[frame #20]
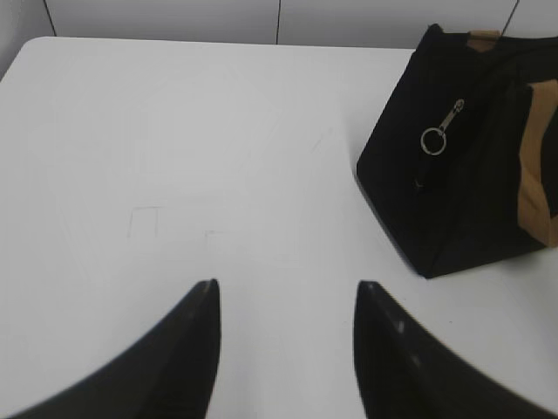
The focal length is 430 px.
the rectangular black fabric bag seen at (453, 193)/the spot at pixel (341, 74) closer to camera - the rectangular black fabric bag seen at (453, 193)
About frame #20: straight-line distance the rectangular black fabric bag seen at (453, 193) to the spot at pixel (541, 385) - 6.7 in
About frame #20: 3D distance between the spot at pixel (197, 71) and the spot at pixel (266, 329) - 16.9 in
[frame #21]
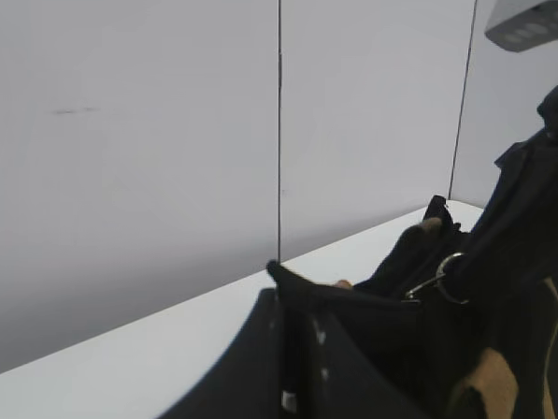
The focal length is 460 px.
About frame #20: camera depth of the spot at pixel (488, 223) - 14.1 in
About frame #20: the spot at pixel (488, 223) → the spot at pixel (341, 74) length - 14.9 in
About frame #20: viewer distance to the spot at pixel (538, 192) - 13.1 in
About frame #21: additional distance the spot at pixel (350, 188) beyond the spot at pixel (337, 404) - 26.2 in
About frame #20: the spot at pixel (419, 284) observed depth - 16.1 in
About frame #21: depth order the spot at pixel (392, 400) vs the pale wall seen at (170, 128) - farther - the pale wall seen at (170, 128)
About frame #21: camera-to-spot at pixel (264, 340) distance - 3.5 in
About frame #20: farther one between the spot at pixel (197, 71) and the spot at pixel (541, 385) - the spot at pixel (197, 71)
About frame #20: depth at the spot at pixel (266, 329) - 14.5 in
